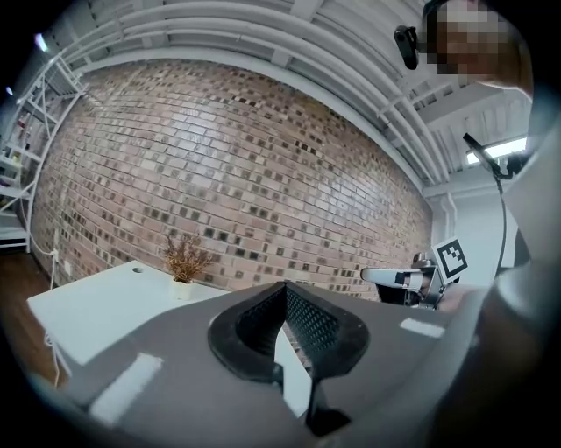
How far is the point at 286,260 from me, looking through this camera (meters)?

Maybe 0.771 meters.

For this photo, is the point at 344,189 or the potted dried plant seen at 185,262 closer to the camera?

The potted dried plant seen at 185,262 is closest.

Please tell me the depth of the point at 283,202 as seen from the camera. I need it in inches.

30.7 inches, roughly.

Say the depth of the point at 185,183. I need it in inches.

The point at 185,183 sits about 23.8 inches away.

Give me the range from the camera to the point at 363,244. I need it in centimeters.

That's 99.0 centimeters.

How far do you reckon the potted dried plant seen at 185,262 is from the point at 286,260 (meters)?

Just about 0.529 meters.

